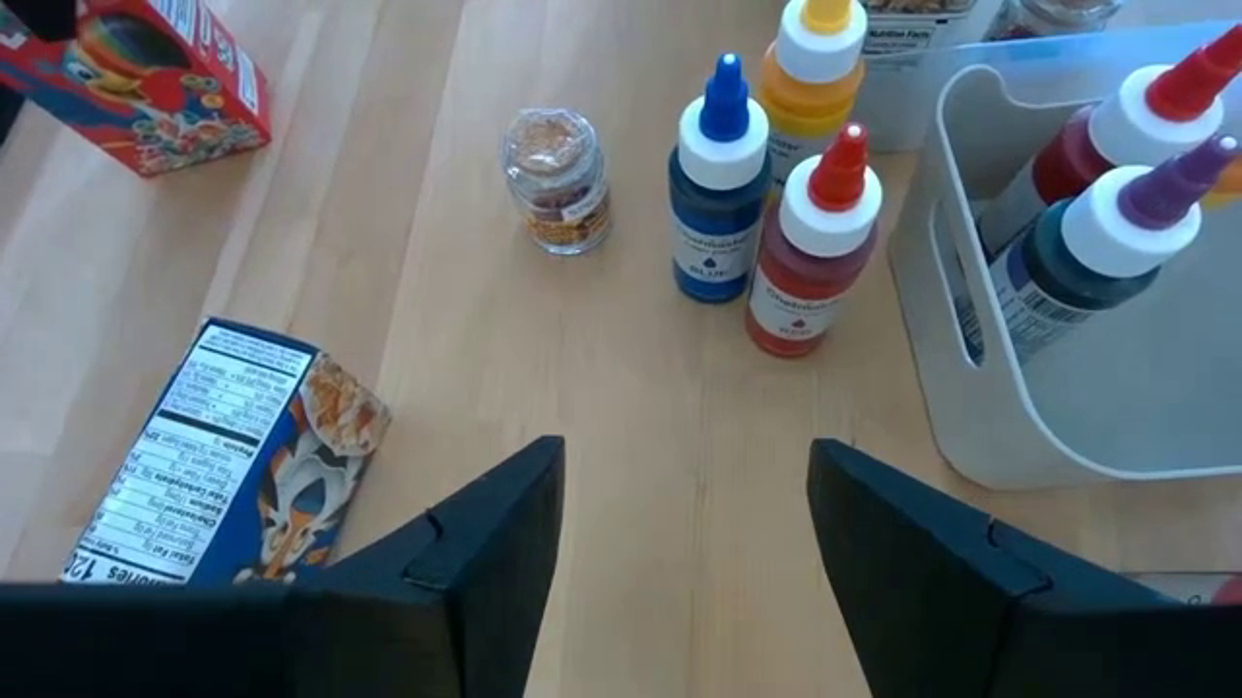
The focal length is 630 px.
Q1. If I poke the tub at (973, 369) on its left side, will it slide toward the centre of the photo?
A1. No.

Q2. Taking min over x of the image's centre point and the blue carton at (214, 456), which would be picked, the centre or the object?
A2. The object.

